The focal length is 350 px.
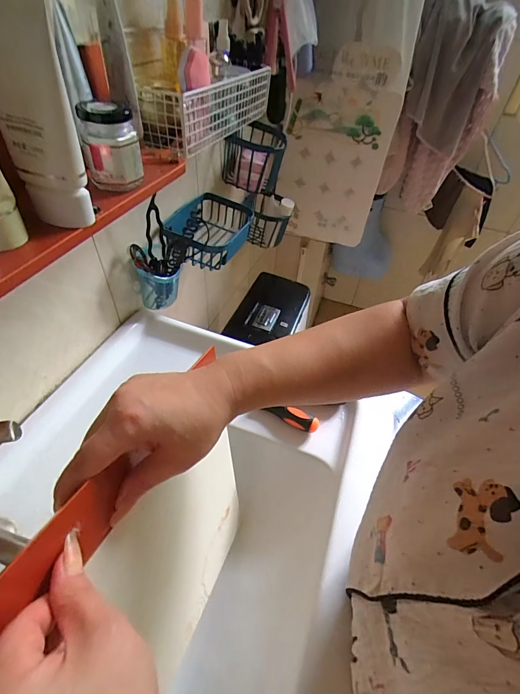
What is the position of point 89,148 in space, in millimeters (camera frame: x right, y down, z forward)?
(-161, -188, 331)

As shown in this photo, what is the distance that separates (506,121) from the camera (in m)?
1.15

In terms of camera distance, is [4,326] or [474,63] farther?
[474,63]

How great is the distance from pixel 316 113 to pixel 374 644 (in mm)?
1056

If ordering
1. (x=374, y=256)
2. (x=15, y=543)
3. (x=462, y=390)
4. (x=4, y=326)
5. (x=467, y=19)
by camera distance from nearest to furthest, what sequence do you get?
(x=462, y=390), (x=15, y=543), (x=4, y=326), (x=467, y=19), (x=374, y=256)

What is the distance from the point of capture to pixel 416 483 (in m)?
0.22

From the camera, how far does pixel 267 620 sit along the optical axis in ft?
1.37

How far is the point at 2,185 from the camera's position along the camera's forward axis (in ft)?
0.82

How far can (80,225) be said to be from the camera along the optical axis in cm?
31.2

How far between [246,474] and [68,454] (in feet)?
0.79

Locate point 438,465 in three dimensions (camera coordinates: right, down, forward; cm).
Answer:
(10.9, 7.3, 21.4)

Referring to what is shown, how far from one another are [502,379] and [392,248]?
4.825 feet

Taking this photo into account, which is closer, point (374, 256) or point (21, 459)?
point (21, 459)

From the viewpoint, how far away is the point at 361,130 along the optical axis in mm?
915

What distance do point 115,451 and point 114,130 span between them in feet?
0.93

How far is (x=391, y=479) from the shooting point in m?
0.26

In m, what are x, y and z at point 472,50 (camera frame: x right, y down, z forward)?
(0.497, -0.691, 0.818)

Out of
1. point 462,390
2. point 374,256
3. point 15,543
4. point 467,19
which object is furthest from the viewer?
point 374,256

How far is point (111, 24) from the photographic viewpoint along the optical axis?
354 mm

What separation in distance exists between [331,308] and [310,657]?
185.2cm

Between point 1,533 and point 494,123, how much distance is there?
5.249 feet

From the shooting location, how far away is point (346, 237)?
1.14 m

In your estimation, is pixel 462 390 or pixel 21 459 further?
pixel 21 459
